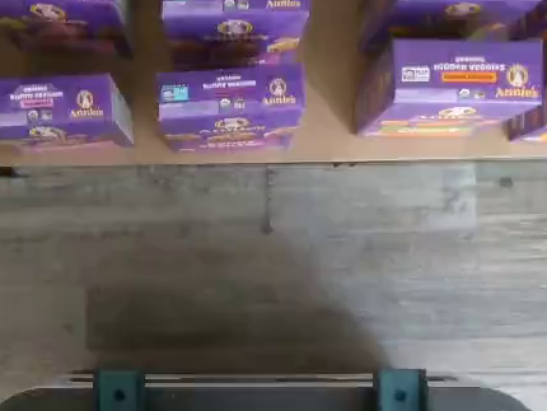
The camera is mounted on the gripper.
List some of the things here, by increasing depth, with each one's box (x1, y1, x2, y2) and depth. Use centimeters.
purple box: [356, 39, 543, 136], 71.7 cm
purple box: [158, 64, 305, 151], 72.6 cm

